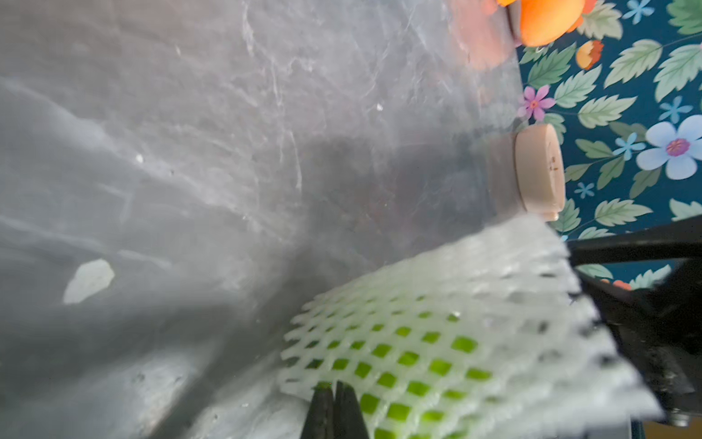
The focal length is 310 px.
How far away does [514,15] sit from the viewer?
20.20 inches

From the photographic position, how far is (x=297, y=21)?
0.524 feet

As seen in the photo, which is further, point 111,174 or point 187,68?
point 187,68

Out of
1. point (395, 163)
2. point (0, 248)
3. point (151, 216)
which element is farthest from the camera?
point (395, 163)

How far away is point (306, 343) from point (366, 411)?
0.128 feet

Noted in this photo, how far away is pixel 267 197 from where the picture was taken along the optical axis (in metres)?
0.133

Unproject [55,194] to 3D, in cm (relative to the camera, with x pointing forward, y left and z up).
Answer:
(8.1, 8.2, 0.7)

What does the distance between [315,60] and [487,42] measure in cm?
36.0

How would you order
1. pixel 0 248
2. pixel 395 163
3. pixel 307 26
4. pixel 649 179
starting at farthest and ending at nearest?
pixel 649 179 > pixel 395 163 > pixel 307 26 > pixel 0 248

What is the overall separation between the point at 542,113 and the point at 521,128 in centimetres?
12.8

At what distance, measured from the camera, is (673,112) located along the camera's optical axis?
0.502 meters

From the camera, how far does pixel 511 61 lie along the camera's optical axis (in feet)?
1.681

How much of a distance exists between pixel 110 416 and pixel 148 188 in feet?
0.212

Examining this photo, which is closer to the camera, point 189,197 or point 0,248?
point 0,248

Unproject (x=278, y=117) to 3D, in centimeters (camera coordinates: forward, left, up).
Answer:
(14.3, 3.4, 4.4)

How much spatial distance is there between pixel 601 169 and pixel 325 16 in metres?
0.612

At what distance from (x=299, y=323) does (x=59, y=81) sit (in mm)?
112

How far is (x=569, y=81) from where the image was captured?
565 millimetres

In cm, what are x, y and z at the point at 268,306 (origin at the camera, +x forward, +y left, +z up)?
(12.6, 3.5, -3.4)

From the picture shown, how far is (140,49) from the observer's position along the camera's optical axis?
102 mm

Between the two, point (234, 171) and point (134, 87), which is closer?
point (134, 87)

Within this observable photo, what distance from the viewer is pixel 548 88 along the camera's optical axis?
1.924 feet

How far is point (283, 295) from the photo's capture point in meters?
0.133
